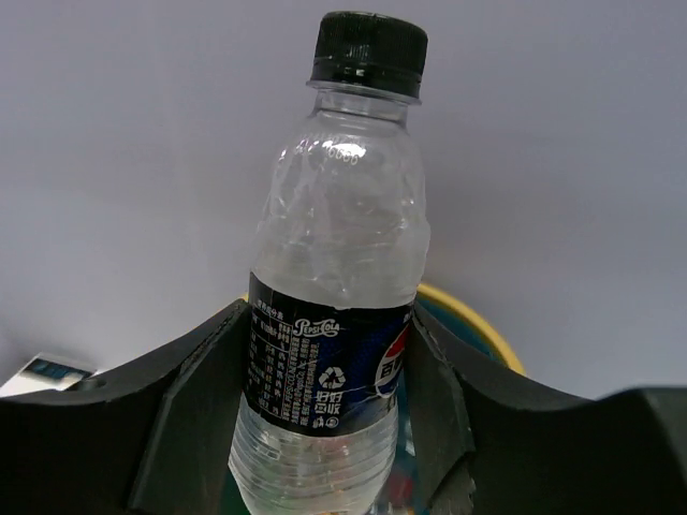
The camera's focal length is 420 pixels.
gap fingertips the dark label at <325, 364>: 3.5 centimeters.
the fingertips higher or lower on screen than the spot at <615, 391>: Higher.
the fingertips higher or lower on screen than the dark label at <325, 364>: Higher.
